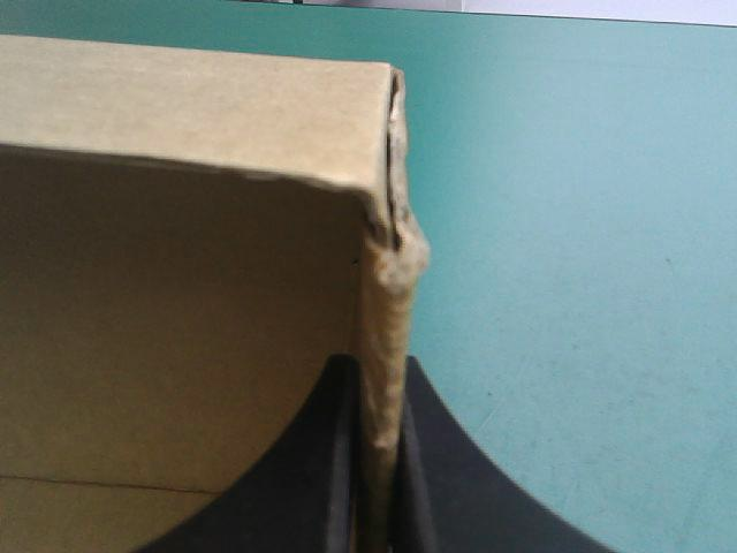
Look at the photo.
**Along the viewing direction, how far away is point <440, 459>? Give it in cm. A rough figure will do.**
8 centimetres, roughly.

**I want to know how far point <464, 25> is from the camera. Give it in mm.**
Looks like 403 millimetres.

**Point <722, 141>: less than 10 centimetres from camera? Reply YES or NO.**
NO

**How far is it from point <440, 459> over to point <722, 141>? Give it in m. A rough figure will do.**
Close to 0.31 metres.

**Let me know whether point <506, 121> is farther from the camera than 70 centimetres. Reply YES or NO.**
NO

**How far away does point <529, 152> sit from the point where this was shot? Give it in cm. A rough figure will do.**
About 33 centimetres from the camera.

